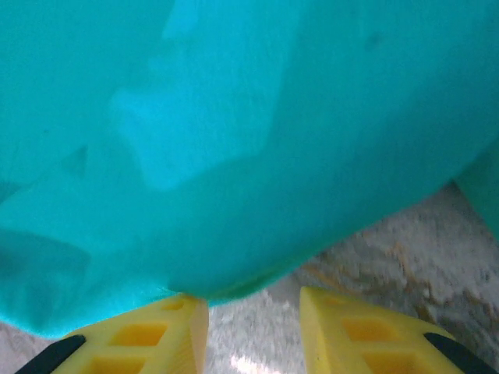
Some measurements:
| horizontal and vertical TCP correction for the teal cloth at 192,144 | left 26mm and up 33mm |
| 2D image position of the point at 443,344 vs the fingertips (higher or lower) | lower |
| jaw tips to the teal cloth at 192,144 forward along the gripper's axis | 57mm |
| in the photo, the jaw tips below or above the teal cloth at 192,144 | below |
